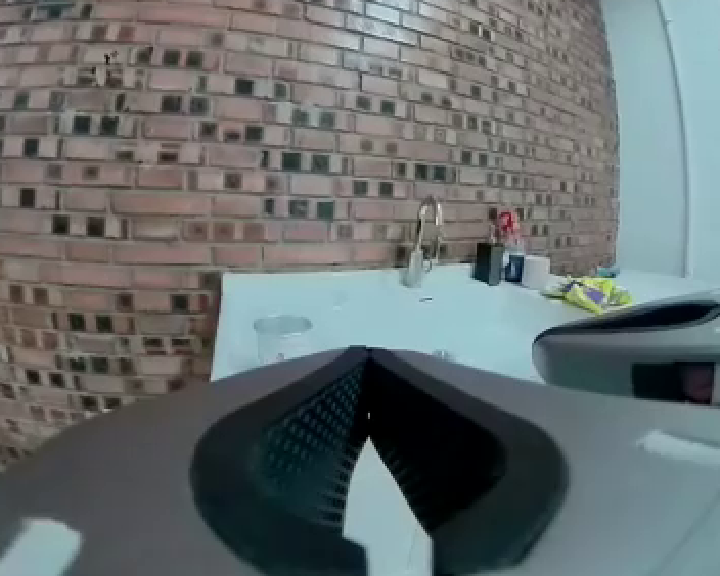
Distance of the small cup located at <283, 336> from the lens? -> ~40.6 cm
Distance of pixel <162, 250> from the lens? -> ~67.2 cm
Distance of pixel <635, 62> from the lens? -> ~103.3 cm
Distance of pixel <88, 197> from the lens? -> ~57.2 cm
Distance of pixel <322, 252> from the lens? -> ~81.5 cm
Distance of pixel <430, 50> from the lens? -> ~75.6 cm
